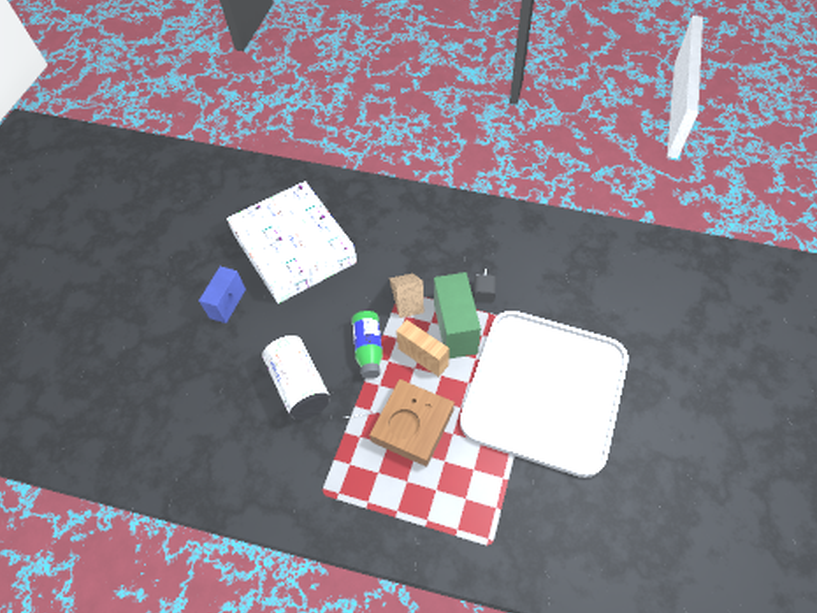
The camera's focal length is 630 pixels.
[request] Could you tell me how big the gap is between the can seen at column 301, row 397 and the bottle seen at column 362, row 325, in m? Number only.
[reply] 0.059
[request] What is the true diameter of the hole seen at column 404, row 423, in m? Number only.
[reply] 0.047
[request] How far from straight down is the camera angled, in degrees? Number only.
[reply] 32
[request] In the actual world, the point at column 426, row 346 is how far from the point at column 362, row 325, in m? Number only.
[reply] 0.116
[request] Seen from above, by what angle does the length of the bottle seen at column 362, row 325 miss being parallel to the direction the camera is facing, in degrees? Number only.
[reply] 3
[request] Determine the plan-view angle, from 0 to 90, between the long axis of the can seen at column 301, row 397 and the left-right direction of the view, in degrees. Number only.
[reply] 62
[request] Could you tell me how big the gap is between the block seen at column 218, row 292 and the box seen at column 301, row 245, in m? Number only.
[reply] 0.033
